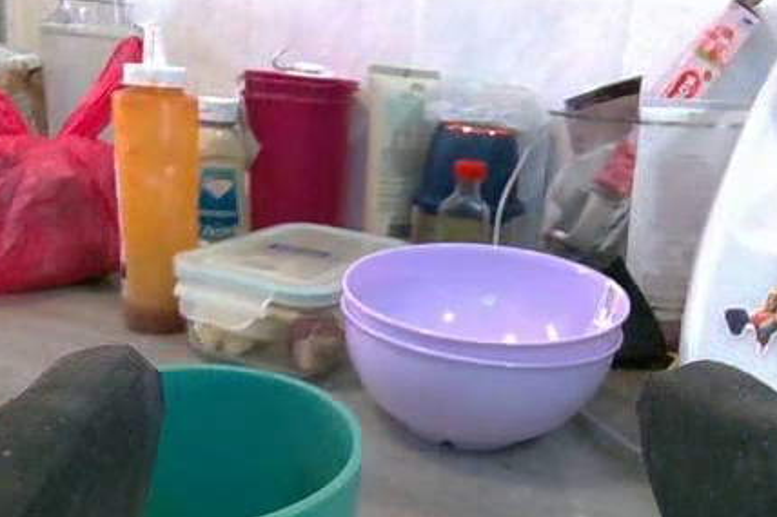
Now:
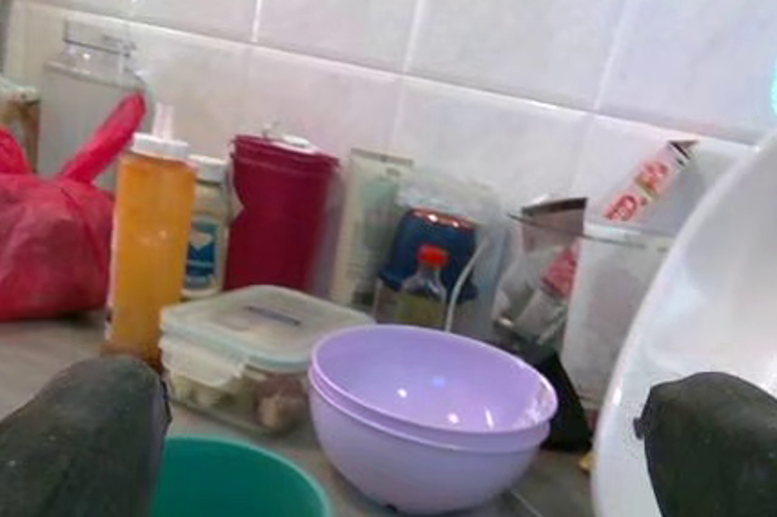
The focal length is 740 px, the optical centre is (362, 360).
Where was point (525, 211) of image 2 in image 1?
[570, 103]
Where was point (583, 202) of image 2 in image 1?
[637, 84]
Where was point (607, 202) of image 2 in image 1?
[664, 81]
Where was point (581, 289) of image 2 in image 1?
[644, 183]
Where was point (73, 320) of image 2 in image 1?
[92, 285]
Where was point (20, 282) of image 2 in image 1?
[30, 249]
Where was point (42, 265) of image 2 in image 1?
[51, 228]
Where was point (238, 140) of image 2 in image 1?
[248, 75]
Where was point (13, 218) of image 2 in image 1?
[14, 181]
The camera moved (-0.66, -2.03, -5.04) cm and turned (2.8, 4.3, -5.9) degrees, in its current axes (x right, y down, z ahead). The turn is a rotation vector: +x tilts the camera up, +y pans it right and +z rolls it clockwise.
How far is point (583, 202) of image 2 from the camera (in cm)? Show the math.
Same point in image 1: (637, 84)
Lens distortion: small
With the camera's turn undone = (637, 84) rotated by (-2.8, -4.3, 5.9) degrees = (595, 156)
Disparity in y = 156 - 202 = -46 px
Pixels from centre = 156 - 360 = -204 px
Depth = (focal length * move down - pixels from centre * move ahead) / disparity = (740 * (-2.03) - (-204) * (-5.04)) / (-46) = (-1502.2 - 1028.16) / (-46) = -2530.36 / (-46) = 55.0 cm
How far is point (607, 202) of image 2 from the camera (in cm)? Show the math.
Same point in image 1: (664, 81)
Lens distortion: small
With the camera's turn undone = (664, 81) rotated by (-2.8, -4.3, 5.9) degrees = (621, 157)
Disparity in y = 157 - 202 = -45 px
Pixels from centre = 157 - 360 = -203 px
Depth = (focal length * move down - pixels from centre * move ahead) / disparity = (740 * (-2.03) - (-203) * (-5.04)) / (-45) = (-1502.2 - 1023.12) / (-45) = -2525.32 / (-45) = 56.1 cm
